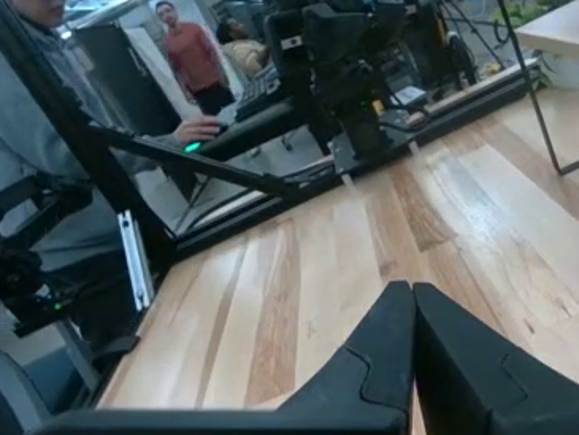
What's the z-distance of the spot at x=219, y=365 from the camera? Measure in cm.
Depth: 49.3 cm.
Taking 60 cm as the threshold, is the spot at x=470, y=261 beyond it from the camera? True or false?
false
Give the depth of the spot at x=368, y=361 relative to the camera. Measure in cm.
Maybe 7.0 cm.
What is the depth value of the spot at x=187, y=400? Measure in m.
The camera is 0.469 m from the spot at x=187, y=400.
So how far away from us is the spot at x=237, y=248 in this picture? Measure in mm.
Depth: 740 mm.
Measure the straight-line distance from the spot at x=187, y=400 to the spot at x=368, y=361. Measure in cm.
Estimated: 43.4 cm.
